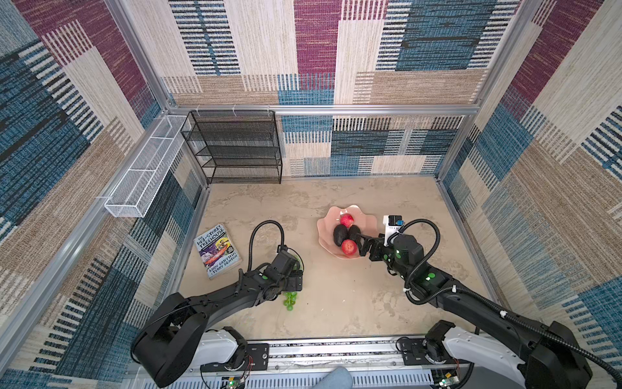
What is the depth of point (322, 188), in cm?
119.8
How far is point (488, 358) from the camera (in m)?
0.531
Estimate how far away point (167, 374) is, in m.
0.410
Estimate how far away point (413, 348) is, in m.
0.752
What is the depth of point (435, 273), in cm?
60.6
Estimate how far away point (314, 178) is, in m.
1.272
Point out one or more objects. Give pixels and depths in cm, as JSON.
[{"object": "black wire shelf rack", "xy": [231, 147], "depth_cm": 112.9}, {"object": "white wire mesh basket", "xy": [133, 195], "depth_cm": 71.8}]
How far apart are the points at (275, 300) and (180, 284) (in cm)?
40.8
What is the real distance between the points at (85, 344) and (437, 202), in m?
1.299
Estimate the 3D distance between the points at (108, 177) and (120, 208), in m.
0.092
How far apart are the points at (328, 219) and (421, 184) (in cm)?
53.1
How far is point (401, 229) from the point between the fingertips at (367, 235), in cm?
14.6
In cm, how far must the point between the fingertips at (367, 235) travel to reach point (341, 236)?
15.5
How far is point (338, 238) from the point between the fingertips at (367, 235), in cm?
16.7
